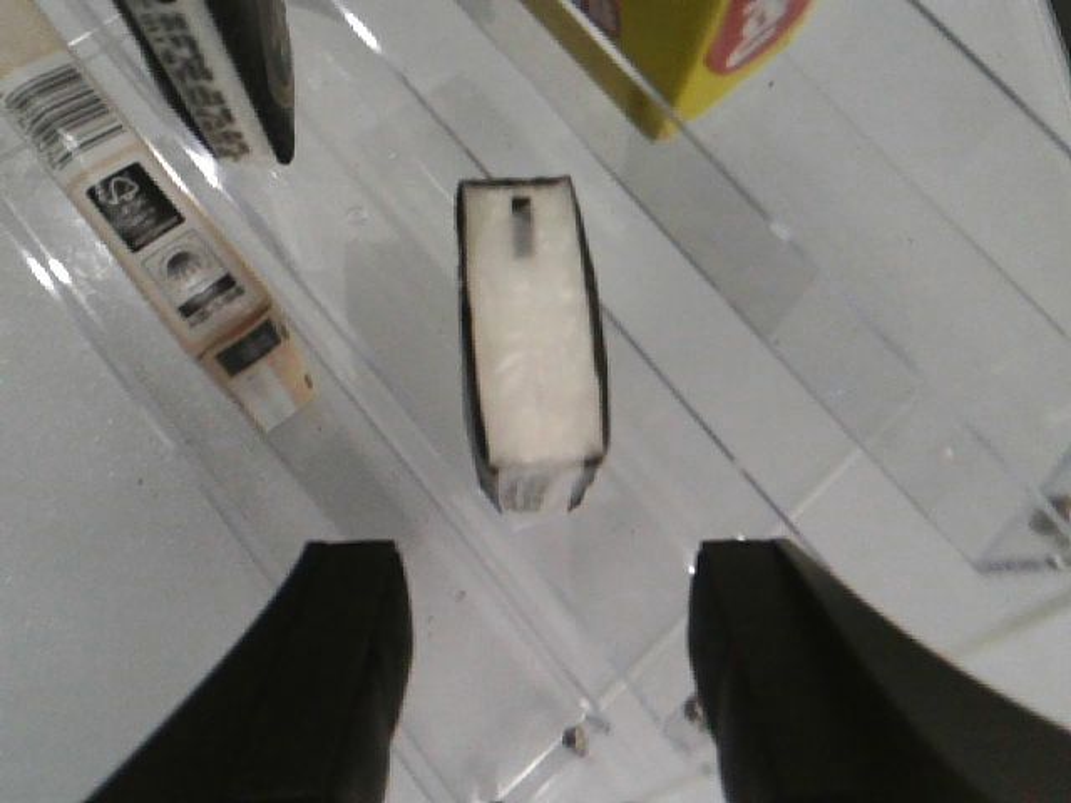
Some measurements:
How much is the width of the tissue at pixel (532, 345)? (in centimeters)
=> It measures about 2.6 centimeters.
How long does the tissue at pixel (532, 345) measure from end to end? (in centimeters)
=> It's 6.7 centimeters long.
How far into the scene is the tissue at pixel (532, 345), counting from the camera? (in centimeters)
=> The tissue at pixel (532, 345) sits about 15.1 centimeters away.
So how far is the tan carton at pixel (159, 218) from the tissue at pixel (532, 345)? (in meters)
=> My estimate is 0.119 meters.
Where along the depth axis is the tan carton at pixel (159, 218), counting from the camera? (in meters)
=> Depth: 0.213 meters.
